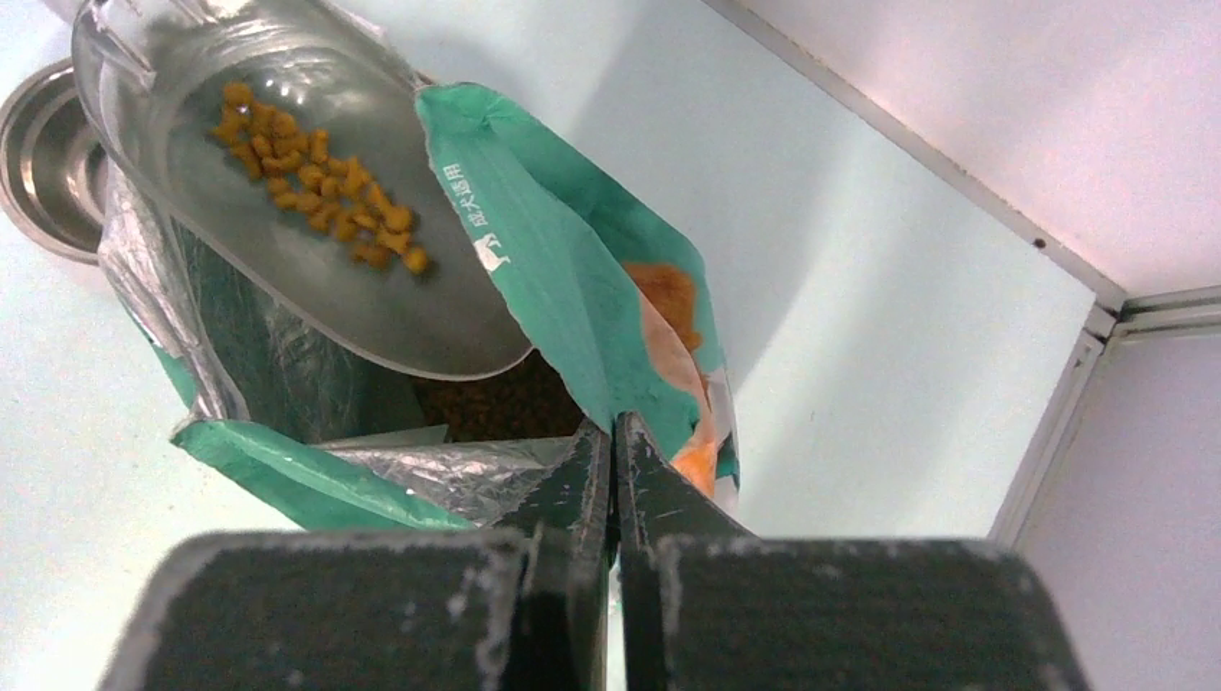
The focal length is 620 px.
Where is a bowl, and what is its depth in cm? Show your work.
Location: (52, 157)
Opposite edges: (53, 65), (53, 252)
Apparent span = 252 - 65 = 187 px
Actual span ~ 11.4 cm
Depth = focal length * actual span / apparent span = 620 * 11.4 / 187 = 37.8 cm
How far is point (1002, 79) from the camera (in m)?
0.468
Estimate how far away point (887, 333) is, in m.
0.530
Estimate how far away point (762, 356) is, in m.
0.505
